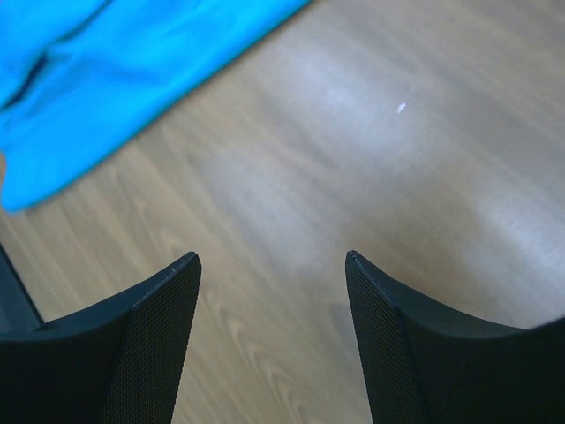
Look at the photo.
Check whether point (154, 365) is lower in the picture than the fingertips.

yes

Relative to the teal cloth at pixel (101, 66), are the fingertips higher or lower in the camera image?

lower

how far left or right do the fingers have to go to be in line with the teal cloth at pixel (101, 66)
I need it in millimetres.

159 left

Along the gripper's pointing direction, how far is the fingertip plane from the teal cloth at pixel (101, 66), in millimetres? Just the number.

223

